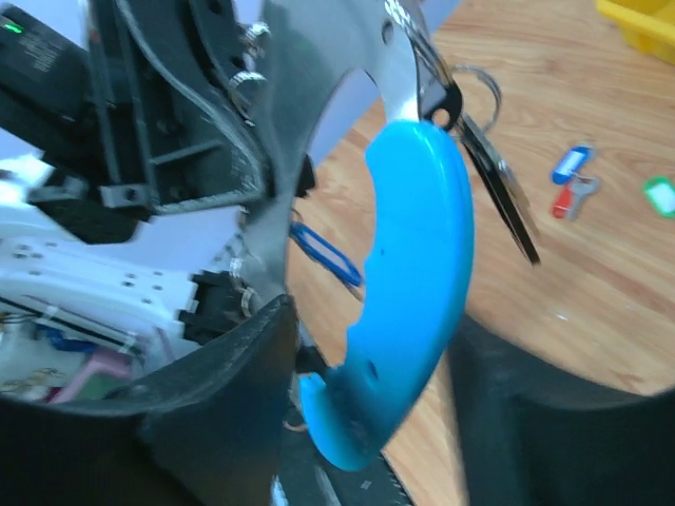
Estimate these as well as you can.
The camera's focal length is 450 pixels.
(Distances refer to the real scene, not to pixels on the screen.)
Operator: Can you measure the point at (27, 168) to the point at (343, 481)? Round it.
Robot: I get 39 cm.
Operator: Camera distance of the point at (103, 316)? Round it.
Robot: About 83 cm from the camera.
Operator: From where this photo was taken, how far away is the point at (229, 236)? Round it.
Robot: It's roughly 87 cm from the lens.
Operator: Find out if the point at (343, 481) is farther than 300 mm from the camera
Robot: yes
